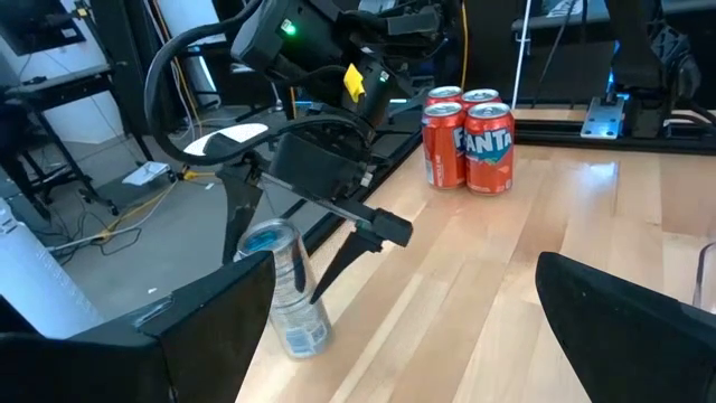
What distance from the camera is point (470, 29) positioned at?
2827mm

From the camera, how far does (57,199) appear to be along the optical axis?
3672mm

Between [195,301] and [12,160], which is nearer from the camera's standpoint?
[195,301]

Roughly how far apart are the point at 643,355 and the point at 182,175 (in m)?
3.93

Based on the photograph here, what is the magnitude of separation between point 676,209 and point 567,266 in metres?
0.48

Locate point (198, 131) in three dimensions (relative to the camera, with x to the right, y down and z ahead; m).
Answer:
(-2.160, -0.983, 4.788)

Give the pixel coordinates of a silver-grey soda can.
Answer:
(283, 293)

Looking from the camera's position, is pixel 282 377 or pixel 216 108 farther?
pixel 216 108

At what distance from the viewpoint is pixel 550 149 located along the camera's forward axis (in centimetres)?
62.3

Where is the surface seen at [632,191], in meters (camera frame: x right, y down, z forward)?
(0.364, -0.018, 0.482)

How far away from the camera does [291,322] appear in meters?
0.33

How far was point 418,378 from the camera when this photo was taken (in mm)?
315

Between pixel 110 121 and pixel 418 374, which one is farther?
pixel 110 121

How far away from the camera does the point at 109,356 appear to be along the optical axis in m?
0.05

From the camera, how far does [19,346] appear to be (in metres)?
0.04

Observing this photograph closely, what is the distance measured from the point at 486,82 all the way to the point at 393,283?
298.3 cm

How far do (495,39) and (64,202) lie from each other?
4.26 meters

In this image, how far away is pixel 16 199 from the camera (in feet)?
9.98
